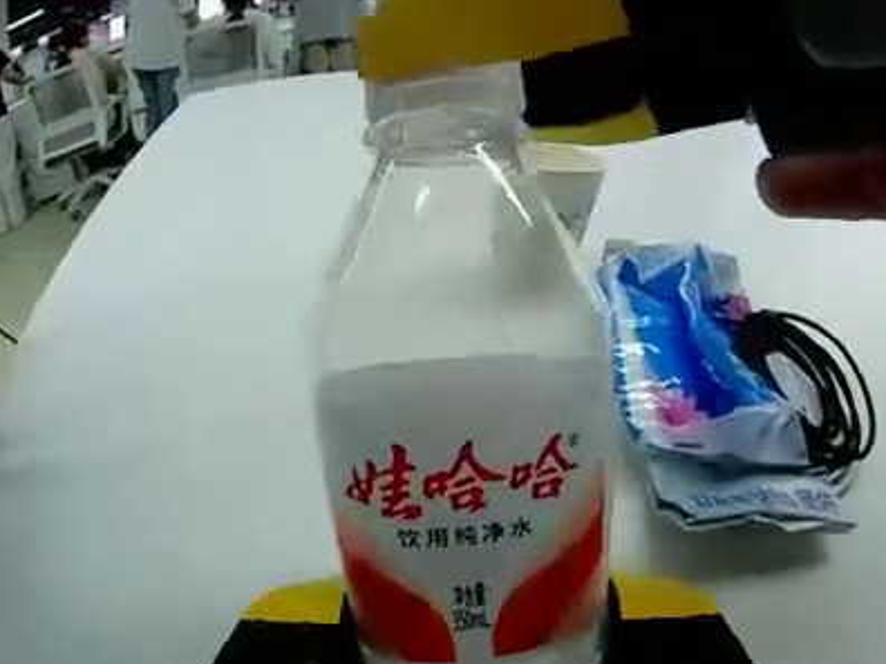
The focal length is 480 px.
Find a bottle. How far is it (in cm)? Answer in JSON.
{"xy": [462, 361], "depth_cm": 6.6}
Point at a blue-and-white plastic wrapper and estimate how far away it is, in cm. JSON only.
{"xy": [721, 441], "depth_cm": 18.1}
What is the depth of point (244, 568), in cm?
15.4
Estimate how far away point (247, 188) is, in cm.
37.9
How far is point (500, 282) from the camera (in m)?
0.069
